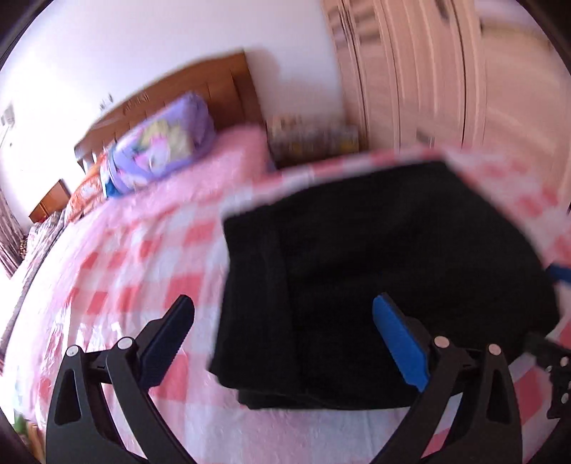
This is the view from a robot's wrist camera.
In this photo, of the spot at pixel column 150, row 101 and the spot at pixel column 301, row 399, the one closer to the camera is the spot at pixel column 301, row 399.
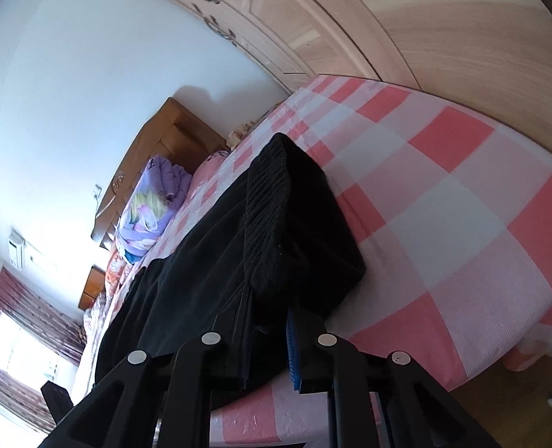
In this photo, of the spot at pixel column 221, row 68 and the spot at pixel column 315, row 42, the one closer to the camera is the spot at pixel column 315, row 42.
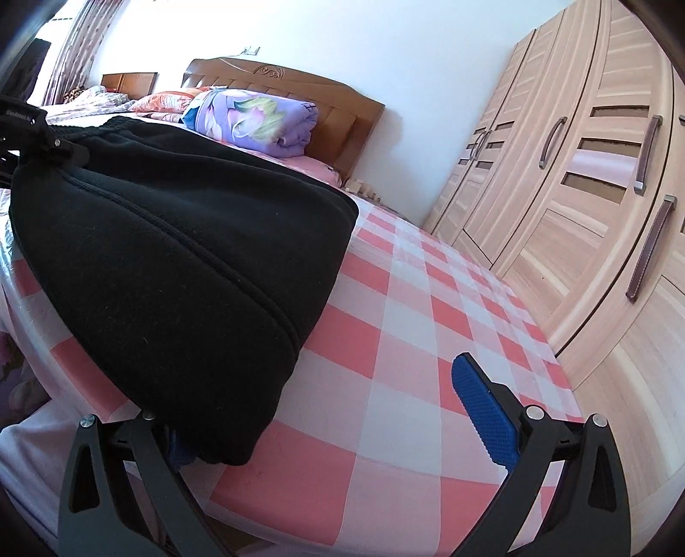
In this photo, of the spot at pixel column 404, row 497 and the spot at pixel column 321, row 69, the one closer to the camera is the spot at pixel column 404, row 497.
